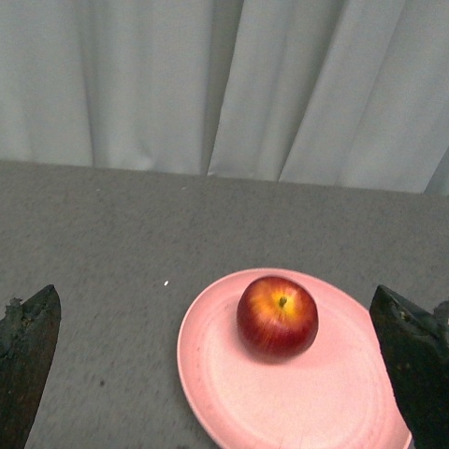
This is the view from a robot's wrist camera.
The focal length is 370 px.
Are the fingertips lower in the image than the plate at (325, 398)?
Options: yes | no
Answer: no
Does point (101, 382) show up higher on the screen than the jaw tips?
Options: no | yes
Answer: no
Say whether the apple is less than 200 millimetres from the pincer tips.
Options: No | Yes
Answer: No
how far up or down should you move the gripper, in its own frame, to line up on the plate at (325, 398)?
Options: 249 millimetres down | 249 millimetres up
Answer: 249 millimetres down
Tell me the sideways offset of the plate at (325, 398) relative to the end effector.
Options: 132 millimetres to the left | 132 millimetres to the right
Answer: 132 millimetres to the right
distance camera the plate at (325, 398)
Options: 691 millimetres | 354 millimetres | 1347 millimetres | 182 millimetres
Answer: 354 millimetres
